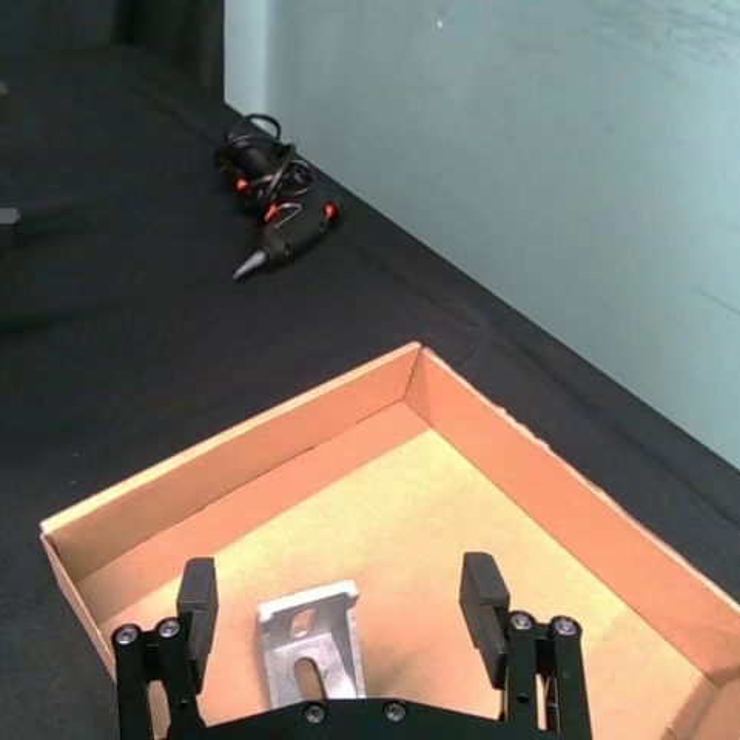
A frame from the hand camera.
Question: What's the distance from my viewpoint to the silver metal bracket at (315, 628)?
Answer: Estimated at 23.1 centimeters.

